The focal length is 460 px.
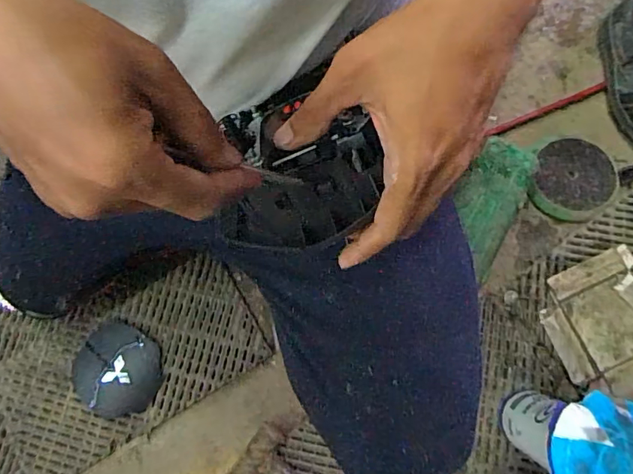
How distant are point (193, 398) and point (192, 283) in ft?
0.562

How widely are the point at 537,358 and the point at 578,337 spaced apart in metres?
0.068

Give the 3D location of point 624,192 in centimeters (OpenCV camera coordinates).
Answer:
(48.8, -7.5, 76.6)

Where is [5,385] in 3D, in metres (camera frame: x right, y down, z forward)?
(-0.482, 0.227, 0.708)

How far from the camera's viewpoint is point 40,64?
0.172 meters

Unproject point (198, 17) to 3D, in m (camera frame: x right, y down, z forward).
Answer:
(-0.075, -0.139, 0.278)

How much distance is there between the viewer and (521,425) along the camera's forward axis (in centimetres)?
62.6

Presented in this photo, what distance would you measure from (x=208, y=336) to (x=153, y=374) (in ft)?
0.323

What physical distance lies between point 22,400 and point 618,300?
914 mm

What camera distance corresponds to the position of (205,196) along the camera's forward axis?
212 millimetres

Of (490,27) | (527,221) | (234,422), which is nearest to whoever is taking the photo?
(490,27)

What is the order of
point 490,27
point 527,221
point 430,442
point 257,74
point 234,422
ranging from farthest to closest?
point 527,221
point 234,422
point 430,442
point 257,74
point 490,27

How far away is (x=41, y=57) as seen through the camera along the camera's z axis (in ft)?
0.565

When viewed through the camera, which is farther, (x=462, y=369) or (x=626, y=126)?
(x=626, y=126)

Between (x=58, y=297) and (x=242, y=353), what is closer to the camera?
(x=58, y=297)

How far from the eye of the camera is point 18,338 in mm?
715

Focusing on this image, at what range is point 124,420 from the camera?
2.308ft

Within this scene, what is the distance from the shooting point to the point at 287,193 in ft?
0.975

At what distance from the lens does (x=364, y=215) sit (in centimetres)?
30.4

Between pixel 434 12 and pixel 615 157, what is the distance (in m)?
0.702

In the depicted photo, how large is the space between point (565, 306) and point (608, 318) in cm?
6.1

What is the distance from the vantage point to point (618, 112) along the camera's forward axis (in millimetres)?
780

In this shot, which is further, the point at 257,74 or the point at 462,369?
the point at 462,369
